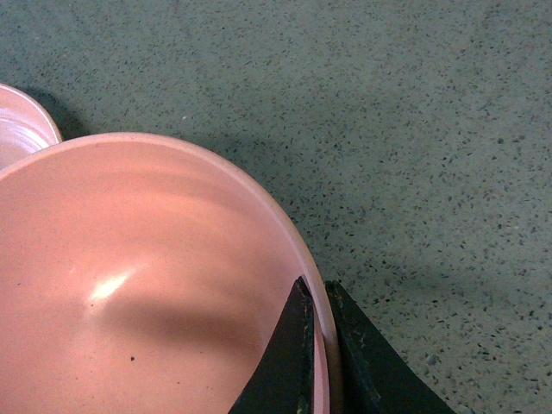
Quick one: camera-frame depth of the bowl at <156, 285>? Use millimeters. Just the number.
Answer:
141
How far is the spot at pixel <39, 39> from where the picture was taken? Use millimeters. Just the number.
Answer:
267
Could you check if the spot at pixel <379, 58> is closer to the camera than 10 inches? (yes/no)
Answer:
Yes
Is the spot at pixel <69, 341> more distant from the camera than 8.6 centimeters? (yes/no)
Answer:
Yes
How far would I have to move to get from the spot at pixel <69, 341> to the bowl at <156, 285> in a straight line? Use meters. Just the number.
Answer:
0.040
